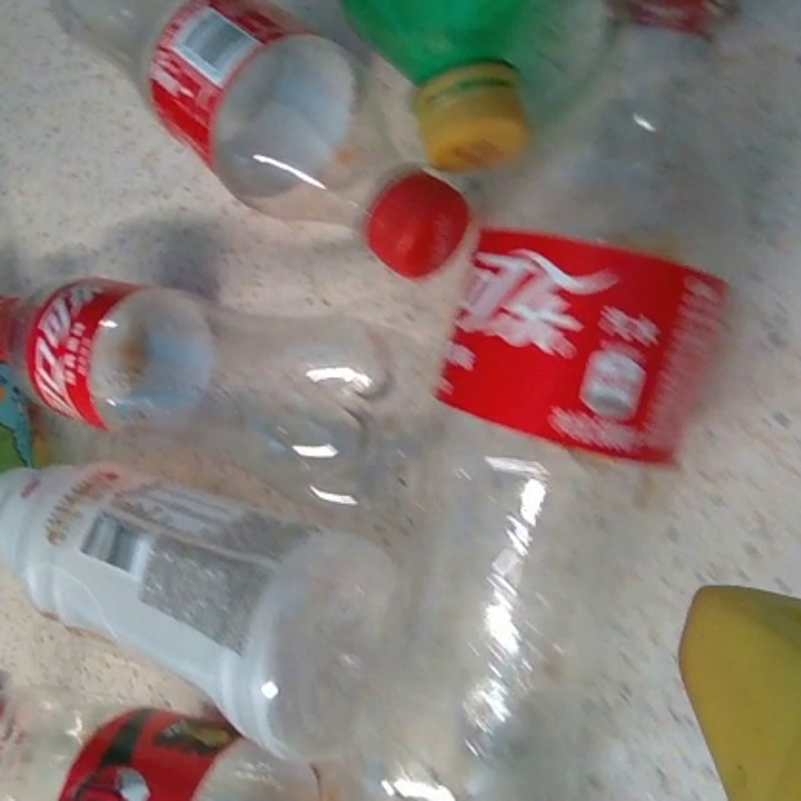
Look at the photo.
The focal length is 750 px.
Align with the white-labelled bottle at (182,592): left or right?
Left
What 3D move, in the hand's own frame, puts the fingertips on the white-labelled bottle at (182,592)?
Left: 3.8 cm, then down: 9.7 cm, then forward: 10.6 cm
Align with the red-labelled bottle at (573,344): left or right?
Right
